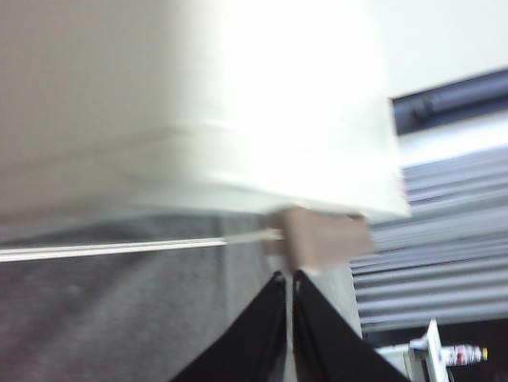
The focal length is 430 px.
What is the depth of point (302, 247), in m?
0.17
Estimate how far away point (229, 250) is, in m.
0.50
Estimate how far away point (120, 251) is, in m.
0.34
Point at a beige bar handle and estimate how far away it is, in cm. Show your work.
Location: (321, 237)
Endpoints: (320, 211), (331, 266)
Size in the image = sqrt((331 - 320)^2 + (266 - 211)^2) = 56 px
True size ≈ 2.5 cm
Depth = focal length * true size / size in the image = 430 * 2.5 / 56 = 19.2 cm
